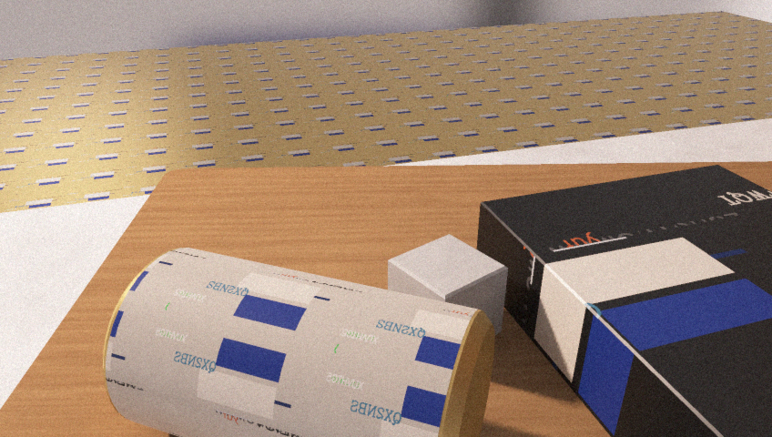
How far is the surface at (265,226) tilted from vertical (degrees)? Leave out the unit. 90
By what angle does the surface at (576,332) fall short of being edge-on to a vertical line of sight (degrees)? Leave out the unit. 0
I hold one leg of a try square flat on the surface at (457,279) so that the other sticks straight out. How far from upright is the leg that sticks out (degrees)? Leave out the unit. 0
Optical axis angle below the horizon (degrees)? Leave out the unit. 29
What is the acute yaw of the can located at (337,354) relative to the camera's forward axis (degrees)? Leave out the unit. 70
